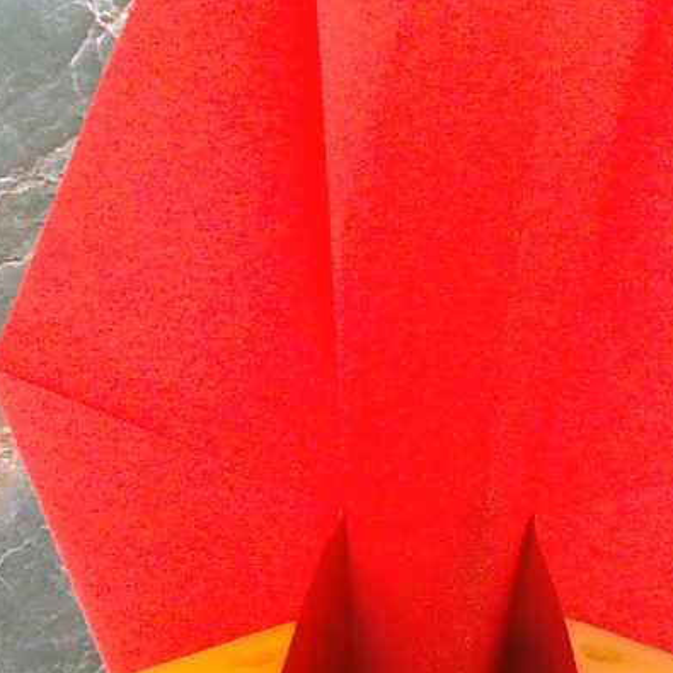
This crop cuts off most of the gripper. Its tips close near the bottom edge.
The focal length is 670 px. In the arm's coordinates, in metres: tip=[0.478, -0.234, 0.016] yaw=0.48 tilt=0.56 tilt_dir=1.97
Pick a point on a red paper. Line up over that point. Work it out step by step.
Red paper: at (435, 273)
Where the gripper would land: (426, 655)
Offset right in the image ≈ 0.002 m
Offset up in the image ≈ 0.051 m
Image right, in the arm's axes = (cos(yaw), sin(yaw)) = (cos(0.48), sin(0.48)) = (0.887, 0.462)
Image up, in the arm's axes = (-sin(yaw), cos(yaw)) = (-0.462, 0.887)
Move = offset right × image right + offset up × image up = 0.002 × (0.887, 0.462) + 0.051 × (-0.462, 0.887) = (-0.022, 0.046) m
New position = tip + move = (0.478, -0.234) + (-0.022, 0.046) = (0.456, -0.188) m
Distance to move = √((-0.022)² + 0.046²) = 0.051 m
Lined up already (within 0.02 m)? 0.051 ≥ 0.02, so no
